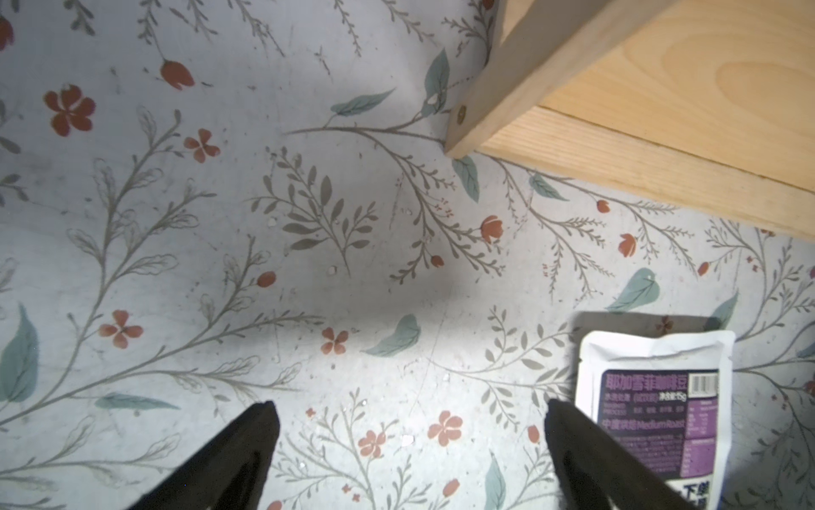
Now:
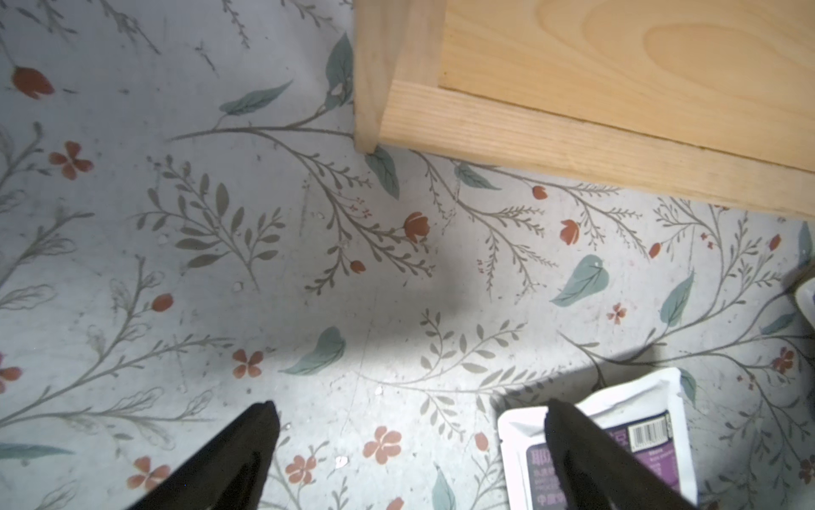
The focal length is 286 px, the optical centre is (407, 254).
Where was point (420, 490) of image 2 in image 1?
[475, 474]
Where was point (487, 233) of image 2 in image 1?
[553, 240]
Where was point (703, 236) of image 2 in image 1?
[749, 259]
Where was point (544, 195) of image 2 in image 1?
[607, 209]
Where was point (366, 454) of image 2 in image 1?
[430, 435]
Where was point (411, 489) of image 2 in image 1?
[467, 473]
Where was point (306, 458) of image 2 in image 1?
[377, 433]
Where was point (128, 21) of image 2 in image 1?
[261, 26]
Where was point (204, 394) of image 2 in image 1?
[294, 365]
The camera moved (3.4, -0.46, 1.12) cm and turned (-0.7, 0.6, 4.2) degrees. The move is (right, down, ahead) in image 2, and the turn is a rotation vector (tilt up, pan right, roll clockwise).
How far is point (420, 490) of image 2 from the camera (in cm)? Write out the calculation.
Same point in image 1: (475, 474)
Lens distortion: small, but non-square pixels can throw off triangulation
Estimated depth ≈ 13.3 cm
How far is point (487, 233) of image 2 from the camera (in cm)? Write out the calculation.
Same point in image 1: (553, 240)
Lens distortion: small
Corrected for the turn = (553, 240) rotated by (0.7, -0.6, -4.2) degrees = (548, 226)
Disparity in x = 548 − 487 = 61 px
Pixels from centre = 548 − 407 = 141 px
Depth = (focal length × move right − pixels from centre × move ahead) / disparity = (286 × 3.4 − 141 × 1.12) / 61 = (972.4 − 157.92) / 61 = 814.48 / 61 = 13.4 cm
